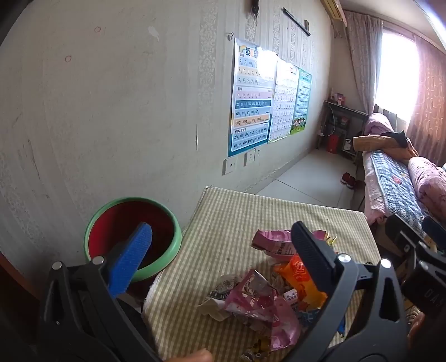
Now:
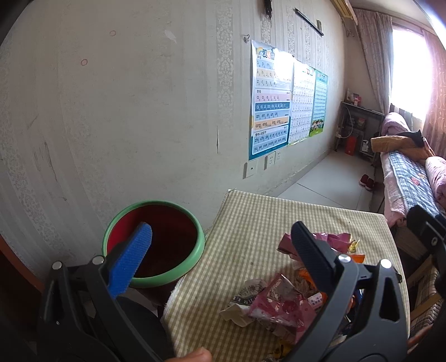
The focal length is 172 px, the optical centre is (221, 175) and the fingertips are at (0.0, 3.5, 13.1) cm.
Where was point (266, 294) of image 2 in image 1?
[240, 289]
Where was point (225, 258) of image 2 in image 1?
[201, 253]
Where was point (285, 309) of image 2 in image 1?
[260, 304]
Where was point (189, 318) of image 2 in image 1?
[168, 312]
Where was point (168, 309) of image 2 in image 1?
[148, 304]
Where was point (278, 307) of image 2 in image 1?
[253, 302]
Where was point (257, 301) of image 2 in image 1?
[232, 296]
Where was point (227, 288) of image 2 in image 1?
[204, 283]
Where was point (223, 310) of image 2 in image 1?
[201, 304]
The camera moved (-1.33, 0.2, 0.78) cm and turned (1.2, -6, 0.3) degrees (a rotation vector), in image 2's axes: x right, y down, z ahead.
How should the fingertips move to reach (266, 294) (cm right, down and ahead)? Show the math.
Same point in image 1: (240, 289)
Lens distortion: too large to triangulate
Estimated depth ≈ 19.7 cm
Right of the camera ≈ 6.3 cm
Down from the camera ≈ 17.1 cm
From the fingertips = (right, down, depth) - fingertips = (6.3, 17.1, 19.7) - (0.0, 3.5, 13.1) = (6.3, 13.6, 6.6) cm
Between the fingers? no
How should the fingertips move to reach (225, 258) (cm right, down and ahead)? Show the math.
Same point in image 1: (201, 253)
Lens distortion: small
Without the rotation = (201, 253) rotated by (-1.2, 6, -0.3) degrees = (219, 257)
Parallax in x = 219 - 225 = -6 px, too small to triangulate
Estimated depth ≈ 32.6 cm
Right of the camera ≈ 0.7 cm
Down from the camera ≈ 17.2 cm
From the fingertips = (right, down, depth) - fingertips = (0.7, 17.2, 32.6) - (0.0, 3.5, 13.1) = (0.7, 13.7, 19.5) cm
Between the fingers? no
